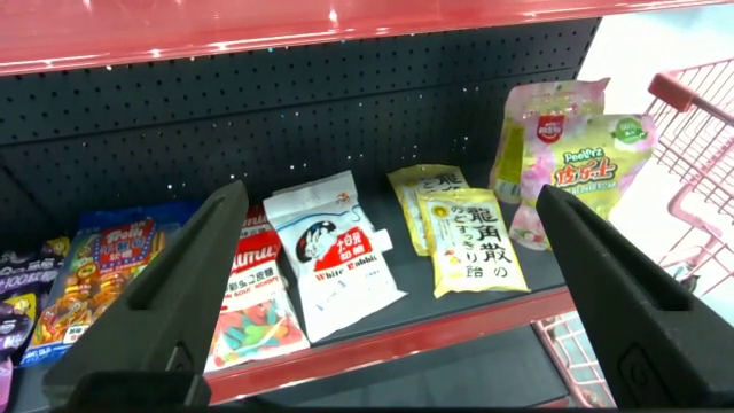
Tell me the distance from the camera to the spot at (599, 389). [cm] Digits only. 83.2
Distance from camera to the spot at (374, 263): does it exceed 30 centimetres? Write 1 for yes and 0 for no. 1
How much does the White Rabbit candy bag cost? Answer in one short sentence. I can't tell the price of the White Rabbit bag from this photo.
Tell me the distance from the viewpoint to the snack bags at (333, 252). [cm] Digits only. 52.2
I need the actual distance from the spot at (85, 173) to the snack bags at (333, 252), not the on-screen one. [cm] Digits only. 38.4
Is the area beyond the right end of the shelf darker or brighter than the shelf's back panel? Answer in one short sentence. The area beyond the right end of the shelf is much brighter than the dark back panel.
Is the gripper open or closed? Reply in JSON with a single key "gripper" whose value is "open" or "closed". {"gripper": "open"}
